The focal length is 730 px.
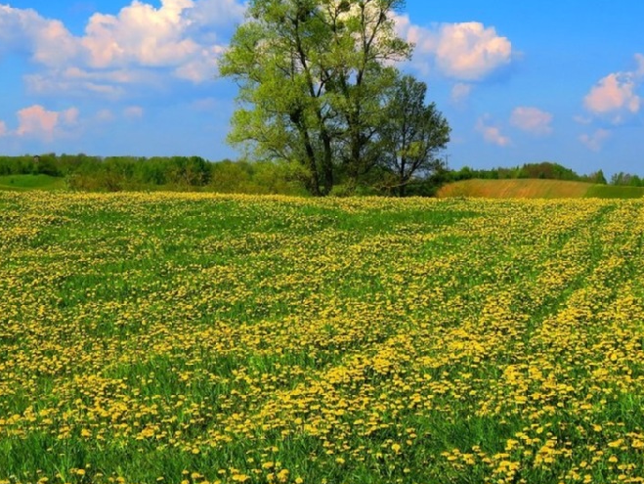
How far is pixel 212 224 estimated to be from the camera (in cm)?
3157

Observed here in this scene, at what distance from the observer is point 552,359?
11.6 metres

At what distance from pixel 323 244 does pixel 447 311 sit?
11163mm

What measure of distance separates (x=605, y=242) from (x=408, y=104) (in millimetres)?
43386

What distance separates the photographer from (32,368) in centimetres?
1347

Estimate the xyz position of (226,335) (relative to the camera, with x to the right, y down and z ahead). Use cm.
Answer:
(-192, 189, 1465)

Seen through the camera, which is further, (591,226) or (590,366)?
(591,226)

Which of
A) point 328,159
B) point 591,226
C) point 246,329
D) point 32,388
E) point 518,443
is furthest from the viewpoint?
point 328,159

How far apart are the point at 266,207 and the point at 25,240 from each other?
12124mm

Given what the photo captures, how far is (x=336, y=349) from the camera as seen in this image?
13.3 m

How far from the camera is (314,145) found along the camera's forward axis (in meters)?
58.7

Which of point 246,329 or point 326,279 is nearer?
point 246,329

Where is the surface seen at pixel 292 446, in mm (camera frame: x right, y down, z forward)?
(-346, 2409, 8573)

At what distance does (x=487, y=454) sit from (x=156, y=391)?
5.63 meters

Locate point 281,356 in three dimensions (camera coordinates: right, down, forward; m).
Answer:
(-0.71, 2.01, 12.82)

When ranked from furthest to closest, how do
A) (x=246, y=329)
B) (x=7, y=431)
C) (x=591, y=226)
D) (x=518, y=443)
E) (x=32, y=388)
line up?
(x=591, y=226) → (x=246, y=329) → (x=32, y=388) → (x=7, y=431) → (x=518, y=443)

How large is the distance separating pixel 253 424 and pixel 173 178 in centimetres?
6848

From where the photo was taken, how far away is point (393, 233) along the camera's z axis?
2967 cm

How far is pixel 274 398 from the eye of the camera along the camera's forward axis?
35.3 feet

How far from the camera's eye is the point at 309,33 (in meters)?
55.7

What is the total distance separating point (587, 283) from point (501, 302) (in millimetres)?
3531

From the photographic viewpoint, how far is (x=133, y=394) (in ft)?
37.3

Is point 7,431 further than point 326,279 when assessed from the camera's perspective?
No
